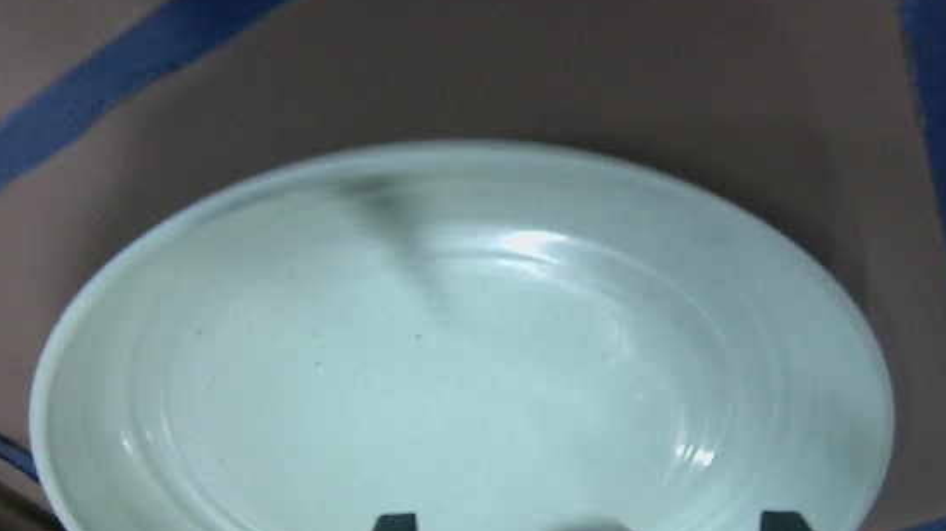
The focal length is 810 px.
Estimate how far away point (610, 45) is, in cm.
14.3
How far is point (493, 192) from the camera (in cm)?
14.6
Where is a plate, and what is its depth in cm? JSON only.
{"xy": [540, 349], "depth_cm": 18.6}
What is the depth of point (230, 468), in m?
0.207
